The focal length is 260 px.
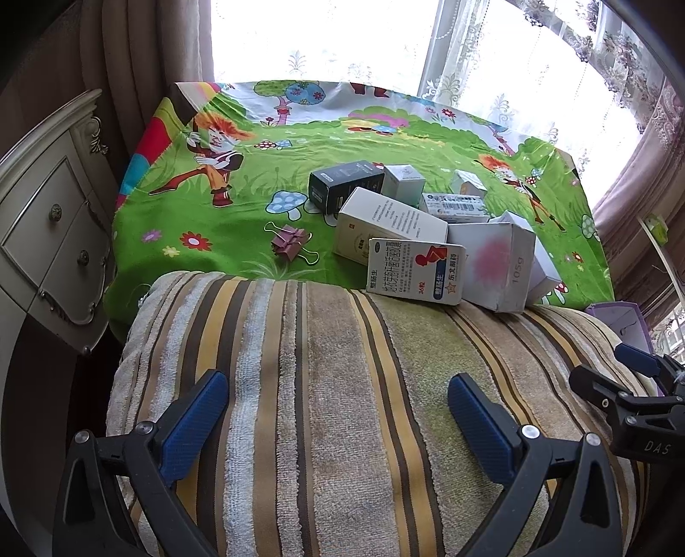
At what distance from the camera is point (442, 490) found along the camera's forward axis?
0.073 m

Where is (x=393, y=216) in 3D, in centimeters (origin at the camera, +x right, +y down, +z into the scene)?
(4.9, -7.1, 22.3)

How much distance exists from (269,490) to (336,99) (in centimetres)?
71.2

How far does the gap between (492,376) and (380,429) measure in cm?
7.1

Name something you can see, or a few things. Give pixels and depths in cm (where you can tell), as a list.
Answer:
- striped towel (334, 386): 10.8 cm
- green cartoon cloth (257, 184): 31.6 cm
- pink binder clip (291, 244): 23.9 cm
- cream drawer cabinet (43, 223)
- black box (345, 184): 26.8 cm

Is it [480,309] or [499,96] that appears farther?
[499,96]

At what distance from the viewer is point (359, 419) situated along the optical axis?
0.319 feet

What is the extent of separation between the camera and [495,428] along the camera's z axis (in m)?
0.068

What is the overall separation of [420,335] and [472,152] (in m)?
0.570

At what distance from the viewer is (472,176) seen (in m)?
0.335

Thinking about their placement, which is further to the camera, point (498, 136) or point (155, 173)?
point (498, 136)

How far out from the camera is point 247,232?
261 mm

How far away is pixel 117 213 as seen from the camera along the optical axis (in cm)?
21.6

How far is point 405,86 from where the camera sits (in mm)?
554

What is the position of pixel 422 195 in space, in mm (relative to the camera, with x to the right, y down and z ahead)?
(89, -106, 254)

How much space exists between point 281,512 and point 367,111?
70.5cm

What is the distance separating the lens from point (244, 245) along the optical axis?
253 mm

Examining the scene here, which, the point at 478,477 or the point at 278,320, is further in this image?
the point at 278,320
